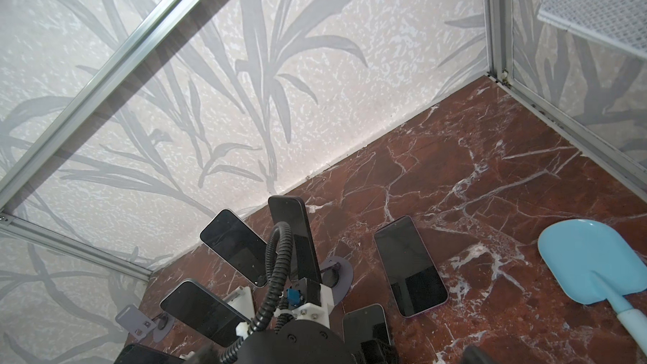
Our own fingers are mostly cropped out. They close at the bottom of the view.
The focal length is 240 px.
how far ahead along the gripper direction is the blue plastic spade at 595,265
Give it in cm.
14.7 cm forward.
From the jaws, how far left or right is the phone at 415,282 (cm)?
Best guess: 11.1 cm right.
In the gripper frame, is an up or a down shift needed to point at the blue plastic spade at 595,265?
Go down.
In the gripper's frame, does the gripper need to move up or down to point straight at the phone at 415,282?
The gripper should go down.
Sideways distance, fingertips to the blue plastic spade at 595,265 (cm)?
27.1 cm right, roughly.
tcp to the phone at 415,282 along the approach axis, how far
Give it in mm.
The phone at 415,282 is 214 mm ahead.
